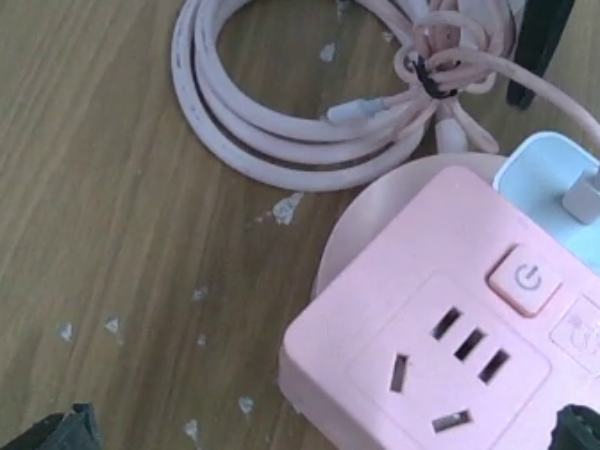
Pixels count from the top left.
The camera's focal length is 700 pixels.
pixel (300, 399) depth estimate:
15.8cm
pixel (190, 322) depth estimate:
23.1cm
viewer distance to pixel (379, 424):
13.7cm
nearer the camera, pixel (174, 18) or pixel (2, 436):
Pixel (2, 436)
estimated depth of pixel (324, 341):
14.2cm
camera range to pixel (529, 320):
14.5cm
distance from pixel (190, 322) to pixel (529, 320):
12.0cm
